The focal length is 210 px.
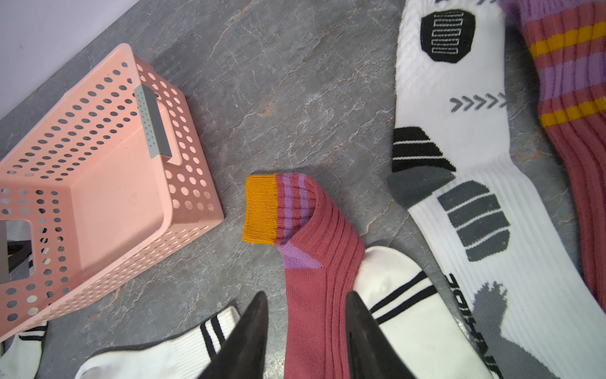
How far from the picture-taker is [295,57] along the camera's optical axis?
0.260 m

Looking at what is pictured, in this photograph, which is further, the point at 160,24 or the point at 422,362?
the point at 160,24

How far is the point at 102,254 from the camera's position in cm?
32.0

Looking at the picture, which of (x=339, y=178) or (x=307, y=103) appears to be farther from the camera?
(x=307, y=103)

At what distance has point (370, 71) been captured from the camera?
0.751ft

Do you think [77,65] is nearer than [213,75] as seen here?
No

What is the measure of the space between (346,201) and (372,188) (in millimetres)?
29

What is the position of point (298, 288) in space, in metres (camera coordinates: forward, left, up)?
(0.218, 0.006, -0.099)

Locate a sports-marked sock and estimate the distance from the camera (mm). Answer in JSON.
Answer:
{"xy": [460, 165], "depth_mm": 181}

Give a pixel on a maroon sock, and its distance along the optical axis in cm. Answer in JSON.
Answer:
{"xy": [321, 296], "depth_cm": 20.8}

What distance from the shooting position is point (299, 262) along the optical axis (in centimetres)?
22.0

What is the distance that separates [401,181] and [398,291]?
0.092m

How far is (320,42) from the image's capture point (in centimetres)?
25.2

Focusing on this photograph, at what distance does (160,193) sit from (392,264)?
8.36 inches

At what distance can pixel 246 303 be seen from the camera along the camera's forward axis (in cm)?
24.0

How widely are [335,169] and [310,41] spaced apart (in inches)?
5.95

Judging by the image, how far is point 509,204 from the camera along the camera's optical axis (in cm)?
16.3

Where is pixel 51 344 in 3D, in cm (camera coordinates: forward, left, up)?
(33.2, 39.5, -23.3)

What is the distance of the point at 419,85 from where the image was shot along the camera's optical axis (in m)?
0.200
